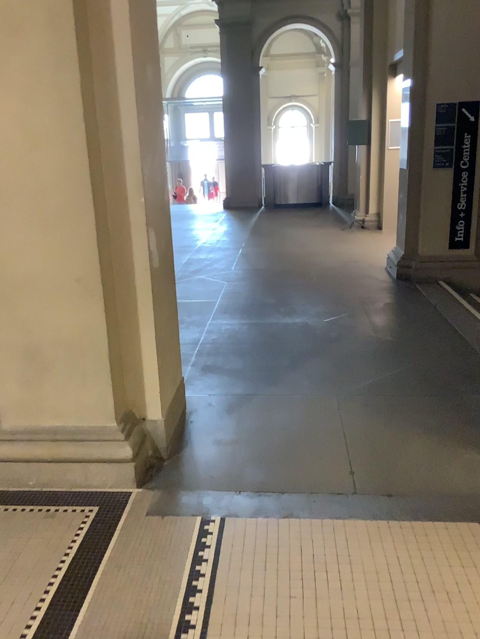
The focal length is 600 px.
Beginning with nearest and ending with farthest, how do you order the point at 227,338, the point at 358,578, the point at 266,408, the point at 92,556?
the point at 358,578, the point at 92,556, the point at 266,408, the point at 227,338

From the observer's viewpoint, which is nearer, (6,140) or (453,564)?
(453,564)

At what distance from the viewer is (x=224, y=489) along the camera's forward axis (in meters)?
2.72

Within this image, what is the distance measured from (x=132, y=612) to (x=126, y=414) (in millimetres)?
1010

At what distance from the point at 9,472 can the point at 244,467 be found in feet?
3.63

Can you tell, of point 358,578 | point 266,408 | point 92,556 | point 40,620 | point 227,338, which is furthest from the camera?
point 227,338

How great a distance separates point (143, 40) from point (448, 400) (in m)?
2.58

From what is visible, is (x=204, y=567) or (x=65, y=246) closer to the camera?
(x=204, y=567)

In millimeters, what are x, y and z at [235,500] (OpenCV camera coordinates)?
(-19, 797, 2628)

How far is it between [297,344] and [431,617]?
279cm

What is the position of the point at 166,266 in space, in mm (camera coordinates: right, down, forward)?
(-379, -273, 3035)

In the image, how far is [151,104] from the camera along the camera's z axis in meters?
2.88

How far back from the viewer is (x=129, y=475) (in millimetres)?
2706

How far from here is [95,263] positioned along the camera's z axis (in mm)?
2622

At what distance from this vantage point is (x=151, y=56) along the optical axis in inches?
112

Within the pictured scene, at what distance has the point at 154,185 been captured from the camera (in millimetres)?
2929

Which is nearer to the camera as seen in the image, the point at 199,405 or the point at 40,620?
the point at 40,620

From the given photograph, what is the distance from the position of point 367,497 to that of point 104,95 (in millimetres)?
2058

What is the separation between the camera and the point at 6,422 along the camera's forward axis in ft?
9.16

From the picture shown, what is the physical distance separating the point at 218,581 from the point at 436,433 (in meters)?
1.56

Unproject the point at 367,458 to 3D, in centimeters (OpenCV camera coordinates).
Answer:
(62, 68, 293)

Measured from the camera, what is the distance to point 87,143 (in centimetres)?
253

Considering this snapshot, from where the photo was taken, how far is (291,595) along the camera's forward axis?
6.75 feet
